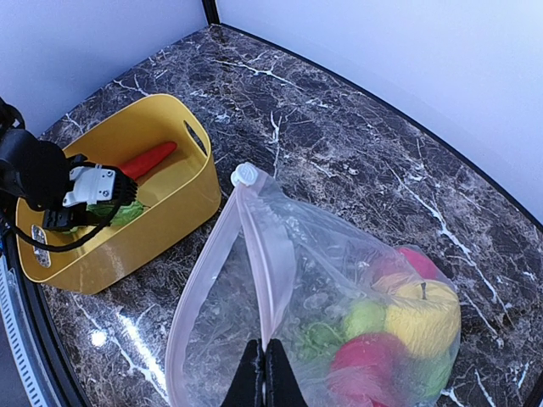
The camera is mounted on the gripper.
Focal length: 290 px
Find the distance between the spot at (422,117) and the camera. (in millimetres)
478
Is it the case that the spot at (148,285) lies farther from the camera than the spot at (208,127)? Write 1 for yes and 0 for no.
0
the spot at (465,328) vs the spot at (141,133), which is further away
spot at (141,133)
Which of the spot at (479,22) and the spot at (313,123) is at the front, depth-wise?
spot at (479,22)
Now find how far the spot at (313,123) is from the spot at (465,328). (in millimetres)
411
